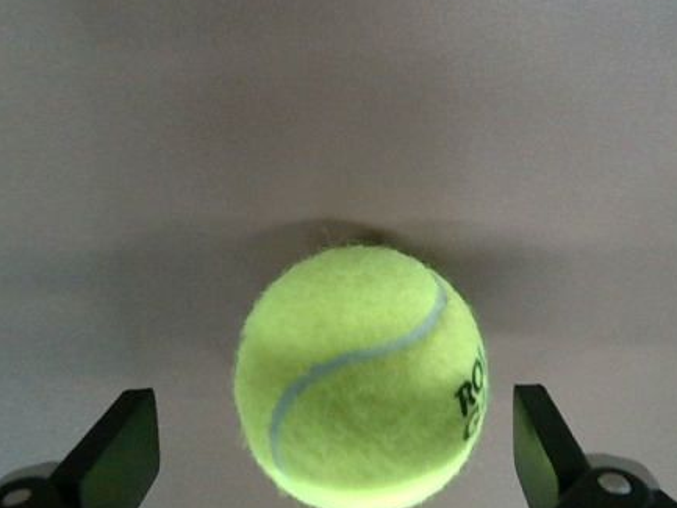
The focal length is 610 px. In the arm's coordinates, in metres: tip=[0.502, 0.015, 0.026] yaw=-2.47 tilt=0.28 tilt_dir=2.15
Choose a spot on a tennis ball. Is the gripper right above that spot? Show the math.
Tennis ball: pixel (360, 377)
Going straight down, the gripper lands at: (335, 397)
Error right in the image ≈ 0.008 m
Error up in the image ≈ 0.023 m
Image right, in the arm's axes = (cos(yaw), sin(yaw)) = (cos(-2.47), sin(-2.47)) = (-0.783, -0.622)
Image up, in the arm's axes = (-sin(yaw), cos(yaw)) = (0.622, -0.783)
Move = error right · image right + error up · image up = 0.008 · (-0.783, -0.622) + 0.023 · (0.622, -0.783) = (0.008, -0.023) m
New position = tip + move = (0.502, 0.015) + (0.008, -0.023) = (0.510, -0.008) m
Distance to move = √(0.008² + (-0.023)²) = 0.024 m
Lined up (within 0.02 m)? 0.024 ≥ 0.02, so no
